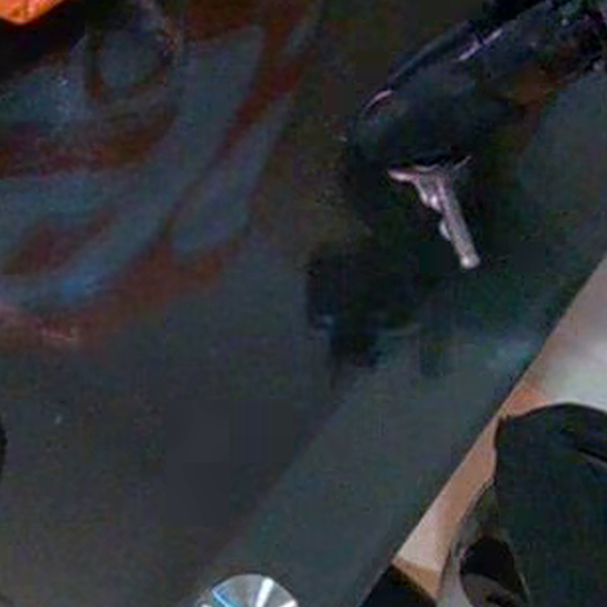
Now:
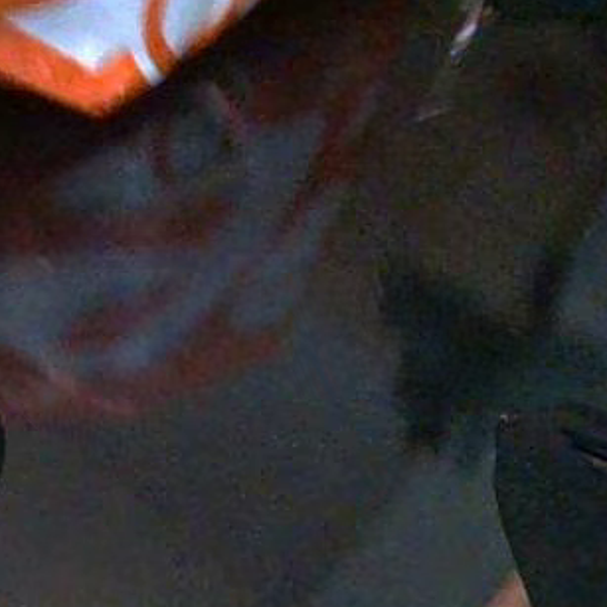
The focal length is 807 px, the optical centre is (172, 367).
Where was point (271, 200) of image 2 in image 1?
[211, 118]
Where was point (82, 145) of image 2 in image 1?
[10, 61]
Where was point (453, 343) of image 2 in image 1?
[394, 260]
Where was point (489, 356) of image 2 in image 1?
[429, 273]
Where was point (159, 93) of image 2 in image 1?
[88, 1]
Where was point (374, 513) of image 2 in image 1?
[317, 430]
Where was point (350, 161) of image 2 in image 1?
[291, 75]
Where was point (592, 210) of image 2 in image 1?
[531, 123]
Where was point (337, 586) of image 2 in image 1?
[281, 502]
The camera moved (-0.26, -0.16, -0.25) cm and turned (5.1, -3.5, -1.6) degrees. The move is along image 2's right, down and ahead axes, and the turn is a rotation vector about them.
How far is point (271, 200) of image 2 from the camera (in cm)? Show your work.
Match in image 1: (211, 118)
Lens distortion: small
Corrected for the turn = (211, 118) rotated by (-5.1, 3.5, 1.6) degrees = (265, 196)
Disparity in x = 265 - 271 = -6 px, too small to triangulate
Depth by eye ≈ 30.7 cm
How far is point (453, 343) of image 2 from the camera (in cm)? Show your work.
Match in image 1: (394, 260)
Lens distortion: small
Corrected for the turn = (394, 260) rotated by (-5.1, 3.5, 1.6) degrees = (448, 338)
Disparity in x = 448 - 453 = -5 px, too small to triangulate
Depth by eye ≈ 26.2 cm
